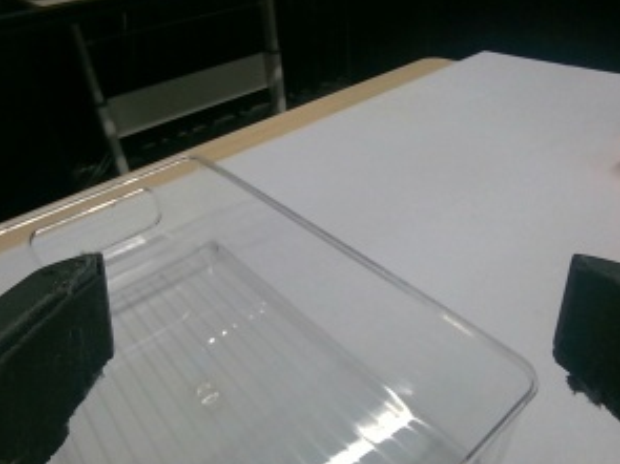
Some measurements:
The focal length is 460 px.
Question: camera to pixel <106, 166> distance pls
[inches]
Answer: 70.0 inches.

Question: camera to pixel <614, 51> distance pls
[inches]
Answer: 28.8 inches.

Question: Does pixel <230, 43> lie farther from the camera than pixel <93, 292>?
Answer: Yep.

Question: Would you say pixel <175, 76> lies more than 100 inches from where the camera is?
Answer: Nope.

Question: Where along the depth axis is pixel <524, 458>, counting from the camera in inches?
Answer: 8.5 inches.

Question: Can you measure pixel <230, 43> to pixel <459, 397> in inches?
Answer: 79.4 inches.

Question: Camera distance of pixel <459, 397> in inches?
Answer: 8.5 inches.

